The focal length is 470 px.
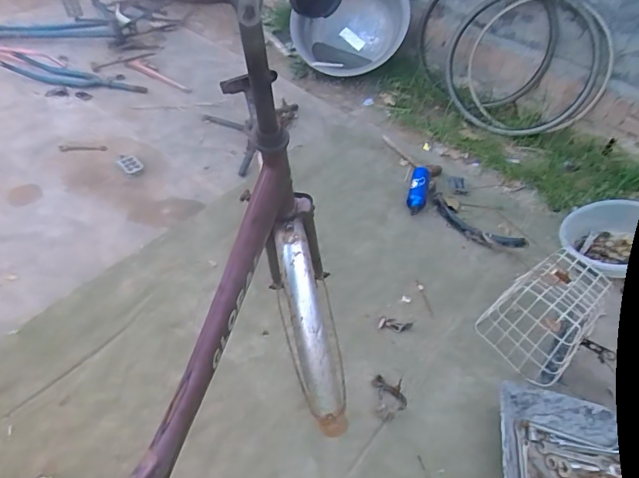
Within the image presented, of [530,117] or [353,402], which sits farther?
[530,117]

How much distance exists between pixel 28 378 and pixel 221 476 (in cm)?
53.0

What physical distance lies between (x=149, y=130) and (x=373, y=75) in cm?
96.7

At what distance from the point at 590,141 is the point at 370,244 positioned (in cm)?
96.4

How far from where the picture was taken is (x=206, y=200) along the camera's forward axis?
1.60 m

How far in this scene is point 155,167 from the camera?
5.504 feet

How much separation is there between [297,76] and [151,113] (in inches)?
26.26

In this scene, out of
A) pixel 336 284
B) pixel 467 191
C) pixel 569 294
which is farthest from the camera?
pixel 467 191

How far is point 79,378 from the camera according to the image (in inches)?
45.48

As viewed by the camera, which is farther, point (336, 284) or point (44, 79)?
point (44, 79)

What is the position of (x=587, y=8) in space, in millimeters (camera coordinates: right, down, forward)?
(892, -767, 1556)

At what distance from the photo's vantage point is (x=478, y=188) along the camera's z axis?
1664mm

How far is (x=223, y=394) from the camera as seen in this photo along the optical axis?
45.56 inches

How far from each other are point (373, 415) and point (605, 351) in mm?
621

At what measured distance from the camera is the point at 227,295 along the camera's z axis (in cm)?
62.1

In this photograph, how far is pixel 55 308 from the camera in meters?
1.27

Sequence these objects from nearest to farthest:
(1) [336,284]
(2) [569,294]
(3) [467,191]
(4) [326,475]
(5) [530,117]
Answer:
(4) [326,475] < (2) [569,294] < (1) [336,284] < (3) [467,191] < (5) [530,117]

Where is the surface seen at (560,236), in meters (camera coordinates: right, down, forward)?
(0.790, -0.009, 1.532)

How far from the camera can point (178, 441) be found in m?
0.63

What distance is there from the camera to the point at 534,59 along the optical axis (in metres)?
1.77

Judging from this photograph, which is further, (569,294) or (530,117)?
(530,117)

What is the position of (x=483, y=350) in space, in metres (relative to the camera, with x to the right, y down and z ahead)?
(0.457, 0.311, 1.302)

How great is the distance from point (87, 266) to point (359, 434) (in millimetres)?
899
